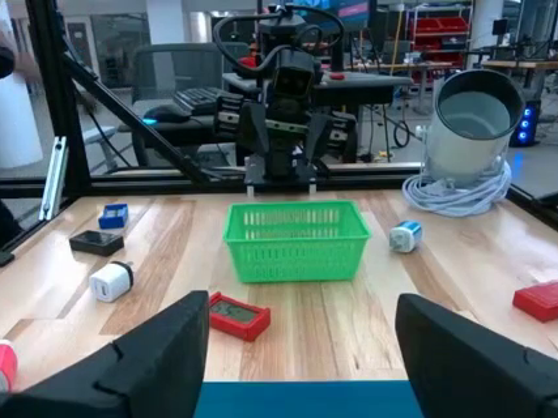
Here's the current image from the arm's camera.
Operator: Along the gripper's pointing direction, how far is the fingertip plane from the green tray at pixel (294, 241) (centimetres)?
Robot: 29.8 centimetres
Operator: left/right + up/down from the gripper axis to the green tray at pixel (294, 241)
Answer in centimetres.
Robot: right by 1.9 centimetres / down by 9.6 centimetres
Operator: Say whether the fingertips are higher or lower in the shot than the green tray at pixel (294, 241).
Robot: lower
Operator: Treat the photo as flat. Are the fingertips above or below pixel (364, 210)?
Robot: below
